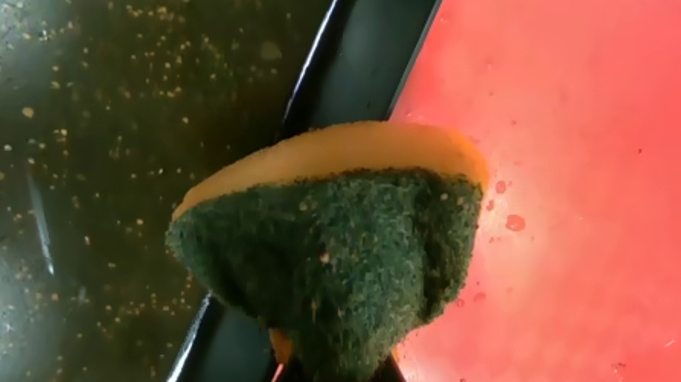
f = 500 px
Prompt: How far back from the lens is the point at <157, 108>?
A. 11.9 cm
B. 7.9 cm
C. 17.8 cm
D. 5.3 cm
Response: A. 11.9 cm

Prompt: How far does the point at <354, 52> lie from the point of view of this shot?
A. 22.5 cm
B. 42.0 cm
C. 12.1 cm
Response: C. 12.1 cm

Prompt: Depth ordering question: the point at <101, 175> in front of the point at <643, 375> relative to the camera?
A. Yes
B. No
Response: A. Yes

Prompt: Could you check which is nearer to the camera, the point at <102, 169> or the point at <345, 207>?
A. the point at <345, 207>
B. the point at <102, 169>
Response: A. the point at <345, 207>

Prompt: If I drew a straight line from the point at <75, 166> to the point at <157, 108>, how long would it be?
A. 4.6 cm
B. 0.6 cm
C. 2.3 cm
D. 1.2 cm
Response: C. 2.3 cm

Prompt: The point at <75, 166> — depth?
A. 6.0 cm
B. 11.5 cm
Response: B. 11.5 cm

